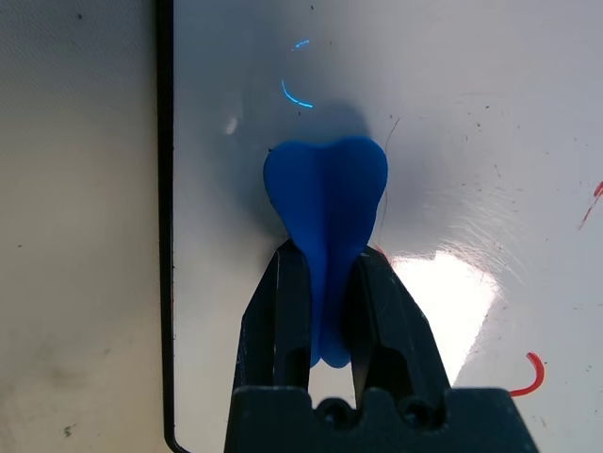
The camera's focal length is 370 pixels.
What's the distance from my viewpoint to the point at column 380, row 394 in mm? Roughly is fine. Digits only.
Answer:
64
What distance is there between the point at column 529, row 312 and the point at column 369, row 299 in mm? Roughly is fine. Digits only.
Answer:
82
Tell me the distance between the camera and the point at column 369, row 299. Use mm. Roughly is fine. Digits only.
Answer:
92
